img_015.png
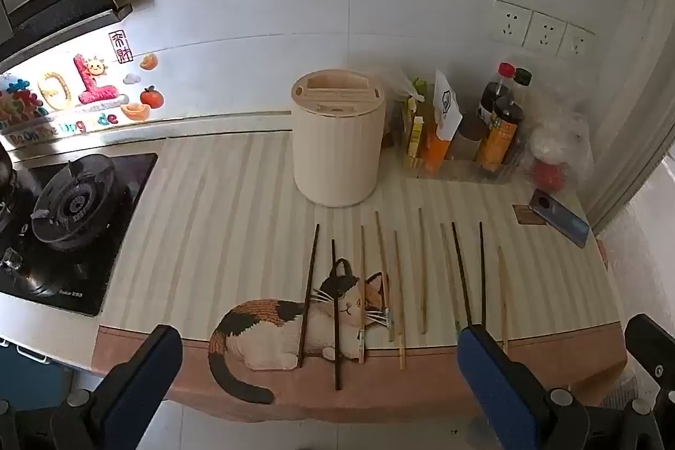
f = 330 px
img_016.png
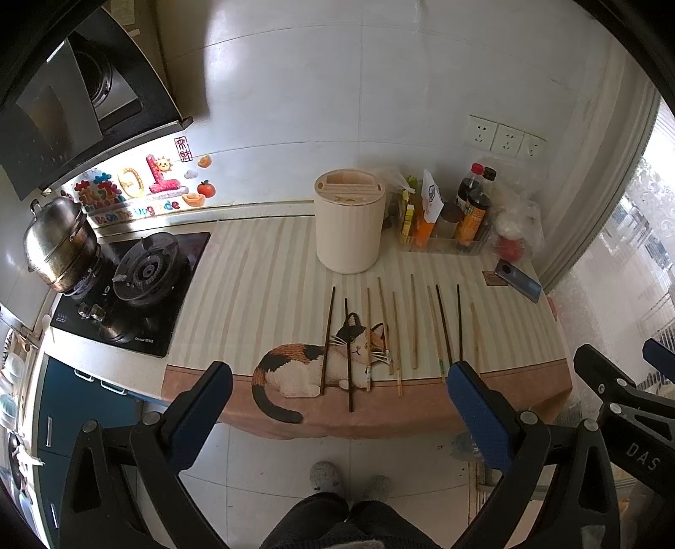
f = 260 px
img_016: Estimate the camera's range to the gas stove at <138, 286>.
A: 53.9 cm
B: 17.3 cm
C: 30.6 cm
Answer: A: 53.9 cm
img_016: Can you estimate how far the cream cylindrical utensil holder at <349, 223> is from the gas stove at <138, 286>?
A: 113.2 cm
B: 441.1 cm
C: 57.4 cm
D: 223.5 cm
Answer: C: 57.4 cm
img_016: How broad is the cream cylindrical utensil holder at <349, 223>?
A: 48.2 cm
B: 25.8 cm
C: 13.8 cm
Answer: C: 13.8 cm
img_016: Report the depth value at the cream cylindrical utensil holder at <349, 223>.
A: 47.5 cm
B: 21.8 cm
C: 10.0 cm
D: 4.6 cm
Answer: A: 47.5 cm
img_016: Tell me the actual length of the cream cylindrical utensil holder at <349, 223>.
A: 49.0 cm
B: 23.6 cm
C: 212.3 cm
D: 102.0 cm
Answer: B: 23.6 cm
